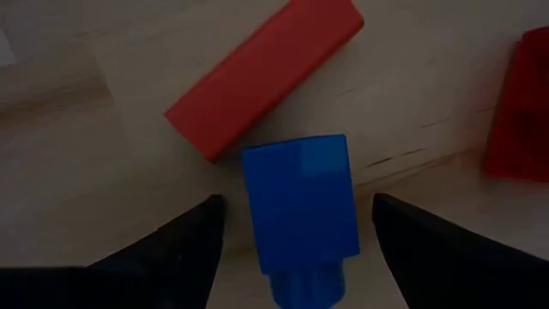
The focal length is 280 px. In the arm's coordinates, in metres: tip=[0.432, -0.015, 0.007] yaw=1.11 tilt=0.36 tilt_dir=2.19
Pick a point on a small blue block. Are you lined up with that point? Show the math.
Small blue block: pixel (296, 170)
Spot straight below the gripper: (302, 205)
Offset right in the picture: about -0.009 m
Offset up in the picture: about 0.016 m
Picture right, in the arm's axes = (cos(yaw), sin(yaw)) = (cos(1.11), sin(1.11)) = (0.445, 0.896)
Picture up, in the arm's axes = (-sin(yaw), cos(yaw)) = (-0.896, 0.445)
Move = offset right * picture right + offset up * picture up = -0.009 * (0.445, 0.896) + 0.016 * (-0.896, 0.445) = (-0.018, -0.001) m
Target = tip + move = (0.432, -0.015) + (-0.018, -0.001) = (0.414, -0.016) m
Distance to move = sqrt((-0.018)^2 + (-0.001)^2) = 0.018 m
Lined up (within 0.02 m)? 0.018 < 0.02, so yes
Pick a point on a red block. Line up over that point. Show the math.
Red block: pixel (311, 27)
Spot straight below the gripper: (302, 205)
Offset right in the picture: about 0.001 m
Offset up in the picture: about 0.064 m
Picture right, in the arm's axes = (cos(yaw), sin(yaw)) = (cos(1.11), sin(1.11)) = (0.445, 0.896)
Picture up, in the arm's axes = (-sin(yaw), cos(yaw)) = (-0.896, 0.445)
Move = offset right * picture right + offset up * picture up = 0.001 * (0.445, 0.896) + 0.064 * (-0.896, 0.445) = (-0.057, 0.029) m
Target = tip + move = (0.432, -0.015) + (-0.057, 0.029) = (0.375, 0.014) m
Distance to move = sqrt((-0.057)^2 + 0.029^2) = 0.064 m
Lined up before moving (within 0.02 m)? 0.064 >= 0.02, so no
